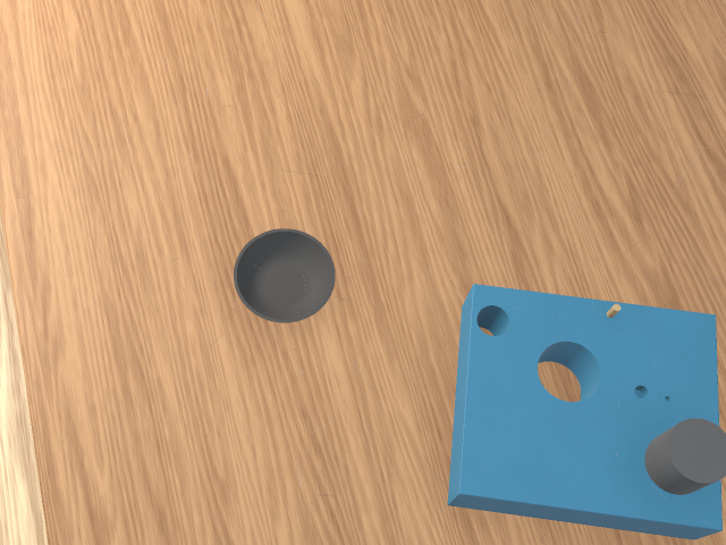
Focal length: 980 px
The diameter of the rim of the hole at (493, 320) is 28 millimetres.
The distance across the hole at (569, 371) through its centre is 53 millimetres.
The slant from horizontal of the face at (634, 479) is 0°.
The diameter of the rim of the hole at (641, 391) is 11 millimetres.
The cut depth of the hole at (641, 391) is 12 millimetres.
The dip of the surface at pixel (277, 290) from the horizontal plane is 0°.
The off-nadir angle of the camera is 23°.
